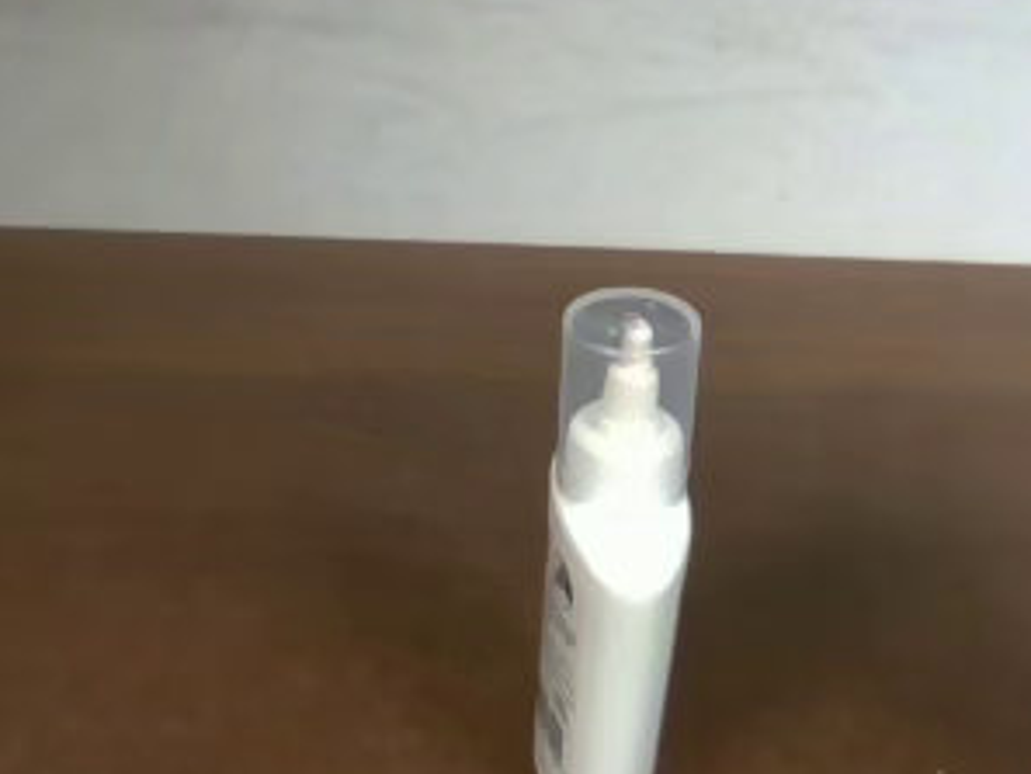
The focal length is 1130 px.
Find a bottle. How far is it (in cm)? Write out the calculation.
Location: (619, 515)
Endpoints: (548, 563), (680, 570)
Apparent size = √((680 - 548)² + (570 - 563)²) = 132 px
True size ≈ 2.9 cm
Depth = focal length × true size / apparent size = 1130 × 2.9 / 132 = 24.8 cm
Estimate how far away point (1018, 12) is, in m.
0.557
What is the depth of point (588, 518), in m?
0.246
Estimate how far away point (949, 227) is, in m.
0.615
